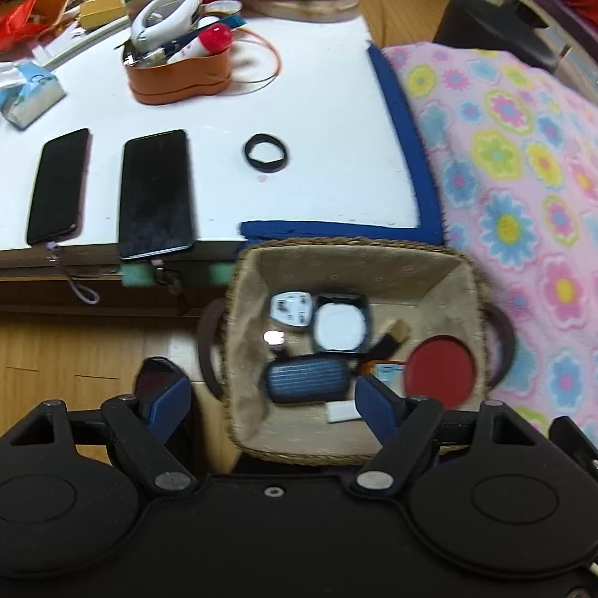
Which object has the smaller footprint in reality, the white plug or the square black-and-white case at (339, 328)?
the white plug
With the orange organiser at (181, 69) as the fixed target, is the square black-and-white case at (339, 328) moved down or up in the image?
up
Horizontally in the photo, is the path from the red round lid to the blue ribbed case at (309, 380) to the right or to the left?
left
